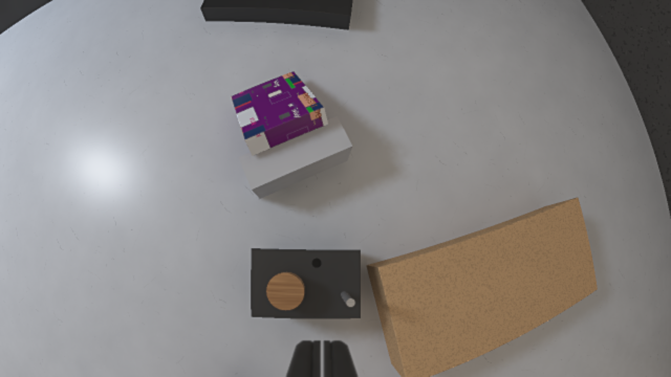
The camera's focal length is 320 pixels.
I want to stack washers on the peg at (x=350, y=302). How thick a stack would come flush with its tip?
1.7 inches
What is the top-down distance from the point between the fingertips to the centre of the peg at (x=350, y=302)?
0.9 inches
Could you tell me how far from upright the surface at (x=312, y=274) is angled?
90°
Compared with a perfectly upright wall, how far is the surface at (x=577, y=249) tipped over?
90°
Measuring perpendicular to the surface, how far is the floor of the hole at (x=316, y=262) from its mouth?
0.5 inches
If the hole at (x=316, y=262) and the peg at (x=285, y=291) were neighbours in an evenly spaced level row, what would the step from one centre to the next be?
1.2 inches
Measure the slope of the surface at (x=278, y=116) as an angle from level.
33°
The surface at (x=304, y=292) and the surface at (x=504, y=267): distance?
6.9 inches
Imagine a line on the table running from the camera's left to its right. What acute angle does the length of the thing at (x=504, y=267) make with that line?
14°
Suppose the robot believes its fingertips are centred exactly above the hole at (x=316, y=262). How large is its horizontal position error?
0.8 inches
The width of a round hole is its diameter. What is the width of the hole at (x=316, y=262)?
0.3 inches
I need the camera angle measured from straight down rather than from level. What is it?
13°
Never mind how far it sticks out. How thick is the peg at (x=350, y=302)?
0.2 inches
